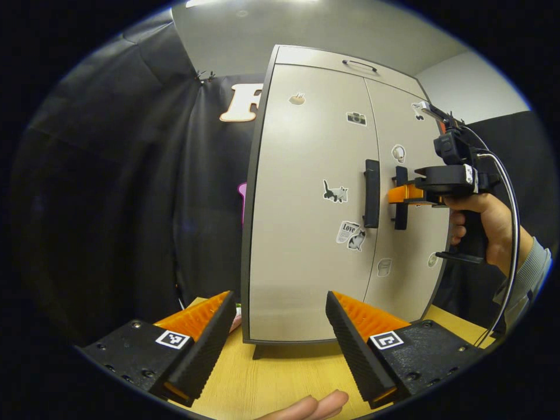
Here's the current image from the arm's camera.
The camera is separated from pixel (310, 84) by 0.329 metres.
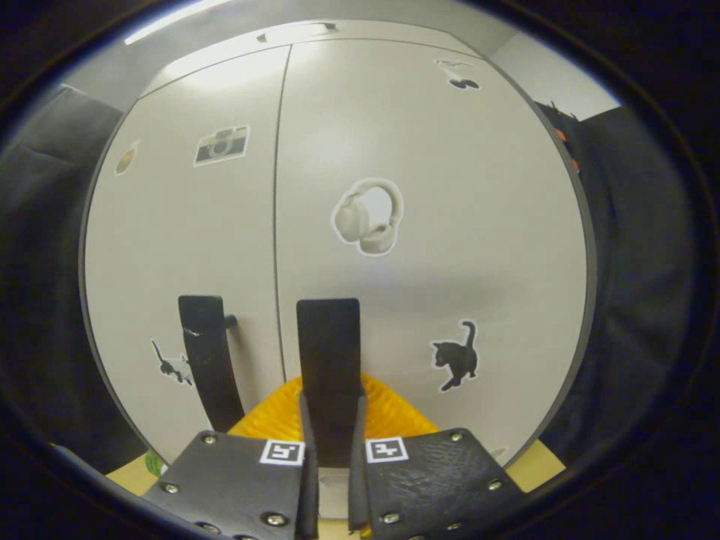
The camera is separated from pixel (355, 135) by 0.153 metres.
